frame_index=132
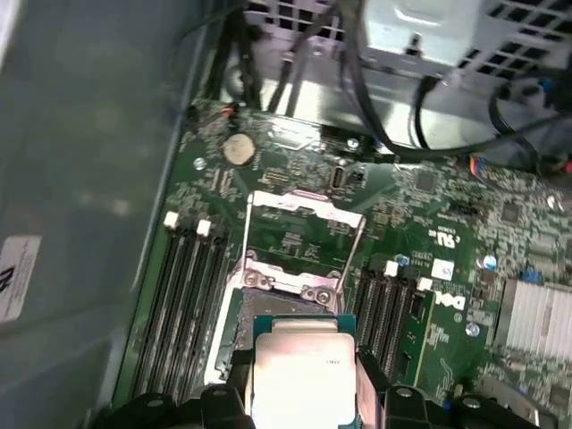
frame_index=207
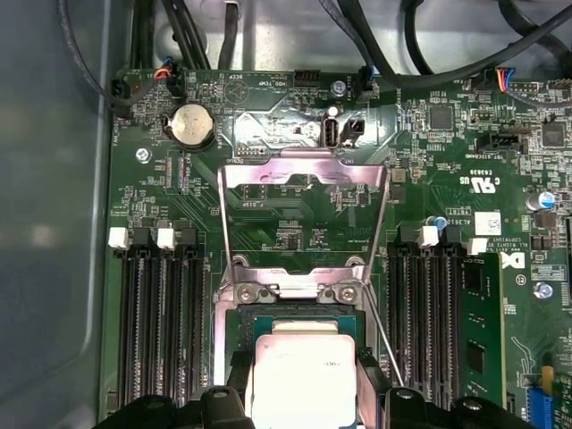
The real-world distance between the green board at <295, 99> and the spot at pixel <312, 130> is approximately 18 mm.
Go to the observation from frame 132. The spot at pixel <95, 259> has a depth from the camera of 169 mm.
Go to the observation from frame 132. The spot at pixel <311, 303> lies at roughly 221 mm from the camera.
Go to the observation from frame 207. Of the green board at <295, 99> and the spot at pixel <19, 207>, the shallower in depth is the spot at pixel <19, 207>.
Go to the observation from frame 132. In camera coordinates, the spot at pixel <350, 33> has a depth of 165 mm.
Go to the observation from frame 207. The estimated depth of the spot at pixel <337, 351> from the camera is 149 mm.
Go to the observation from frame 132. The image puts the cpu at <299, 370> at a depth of 146 mm.
